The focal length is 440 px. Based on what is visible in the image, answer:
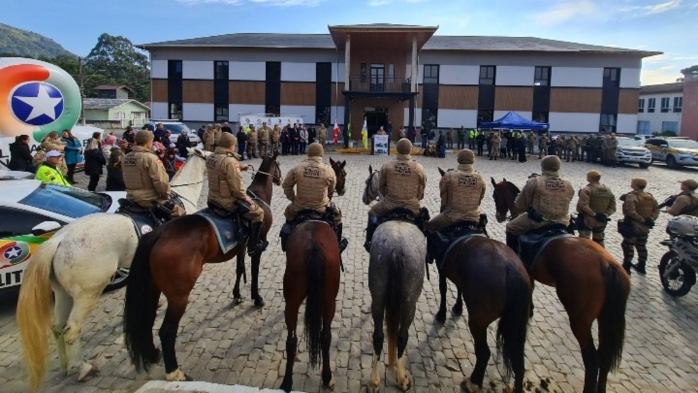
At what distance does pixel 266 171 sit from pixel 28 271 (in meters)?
3.24

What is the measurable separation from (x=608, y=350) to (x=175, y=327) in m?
4.32

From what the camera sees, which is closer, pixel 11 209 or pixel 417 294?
pixel 417 294

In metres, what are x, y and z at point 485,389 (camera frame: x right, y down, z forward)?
(1.40, 1.98, 4.56)

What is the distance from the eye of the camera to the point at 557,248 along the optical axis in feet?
15.7

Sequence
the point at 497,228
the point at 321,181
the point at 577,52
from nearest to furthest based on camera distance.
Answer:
the point at 321,181
the point at 497,228
the point at 577,52

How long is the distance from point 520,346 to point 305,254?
2.24 meters

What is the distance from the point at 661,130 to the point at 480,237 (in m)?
54.7

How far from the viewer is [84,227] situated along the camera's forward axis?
15.7 ft

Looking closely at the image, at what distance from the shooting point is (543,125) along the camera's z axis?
87.0 feet

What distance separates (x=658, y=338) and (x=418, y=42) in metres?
27.5

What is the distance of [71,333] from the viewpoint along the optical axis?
4.57 metres

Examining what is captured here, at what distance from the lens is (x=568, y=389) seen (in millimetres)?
4570

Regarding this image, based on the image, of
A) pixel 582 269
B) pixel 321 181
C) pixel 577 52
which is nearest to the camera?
pixel 582 269

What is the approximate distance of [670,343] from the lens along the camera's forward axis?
5.59 metres

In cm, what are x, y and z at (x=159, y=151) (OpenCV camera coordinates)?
(-488, -115, 1144)

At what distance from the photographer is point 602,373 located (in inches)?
171

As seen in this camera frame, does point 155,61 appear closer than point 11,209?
No

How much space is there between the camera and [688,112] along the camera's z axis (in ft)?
146

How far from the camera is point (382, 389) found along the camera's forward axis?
4.48 metres

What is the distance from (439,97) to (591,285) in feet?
105

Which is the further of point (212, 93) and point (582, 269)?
point (212, 93)

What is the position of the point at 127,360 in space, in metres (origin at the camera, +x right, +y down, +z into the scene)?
(-2.45, 1.82, 4.93)
